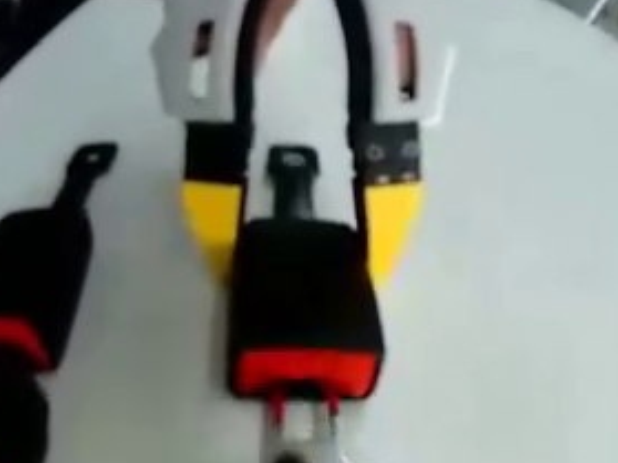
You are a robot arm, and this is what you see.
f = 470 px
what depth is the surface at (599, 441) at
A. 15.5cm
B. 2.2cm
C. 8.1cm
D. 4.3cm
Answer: A
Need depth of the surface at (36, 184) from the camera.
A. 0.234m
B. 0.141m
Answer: A
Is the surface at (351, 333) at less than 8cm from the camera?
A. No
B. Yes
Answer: A
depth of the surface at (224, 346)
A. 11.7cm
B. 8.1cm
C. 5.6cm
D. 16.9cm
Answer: D
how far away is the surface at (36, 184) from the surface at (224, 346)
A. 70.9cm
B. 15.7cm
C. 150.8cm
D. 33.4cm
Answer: B
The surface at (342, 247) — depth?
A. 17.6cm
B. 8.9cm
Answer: A
